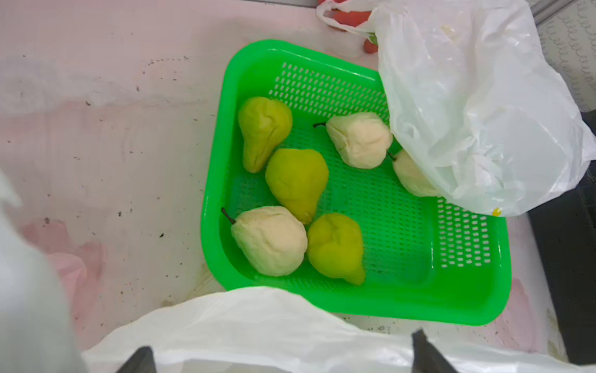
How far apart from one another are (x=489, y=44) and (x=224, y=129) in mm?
356

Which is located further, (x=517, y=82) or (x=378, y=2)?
(x=378, y=2)

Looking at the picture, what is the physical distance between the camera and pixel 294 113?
482 millimetres

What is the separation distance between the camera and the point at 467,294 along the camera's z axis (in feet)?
1.500

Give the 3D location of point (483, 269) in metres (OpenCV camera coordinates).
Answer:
(0.233, 0.095, 0.461)

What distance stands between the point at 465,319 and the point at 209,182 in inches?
12.20

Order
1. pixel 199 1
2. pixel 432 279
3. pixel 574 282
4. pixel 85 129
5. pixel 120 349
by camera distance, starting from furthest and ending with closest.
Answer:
pixel 574 282 → pixel 432 279 → pixel 199 1 → pixel 85 129 → pixel 120 349

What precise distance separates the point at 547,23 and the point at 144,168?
858 mm

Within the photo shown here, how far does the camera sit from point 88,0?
0.415 m

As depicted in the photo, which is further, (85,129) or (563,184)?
(563,184)

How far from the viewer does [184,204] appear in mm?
406

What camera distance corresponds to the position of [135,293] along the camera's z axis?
367 mm

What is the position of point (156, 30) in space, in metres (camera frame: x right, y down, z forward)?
(-0.184, -0.189, 0.440)

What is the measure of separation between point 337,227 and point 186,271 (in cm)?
17.5

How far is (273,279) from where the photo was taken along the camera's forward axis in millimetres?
367

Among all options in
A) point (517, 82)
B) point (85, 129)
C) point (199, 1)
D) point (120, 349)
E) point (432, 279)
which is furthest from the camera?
point (432, 279)

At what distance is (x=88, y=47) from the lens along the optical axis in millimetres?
402

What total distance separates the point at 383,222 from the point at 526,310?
27.8cm

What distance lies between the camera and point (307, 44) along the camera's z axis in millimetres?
530

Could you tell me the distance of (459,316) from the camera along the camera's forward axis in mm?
403

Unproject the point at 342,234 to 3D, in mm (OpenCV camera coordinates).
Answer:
(49, 49, 404)

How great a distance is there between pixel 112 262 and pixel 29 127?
16.0 cm

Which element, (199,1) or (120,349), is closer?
(120,349)
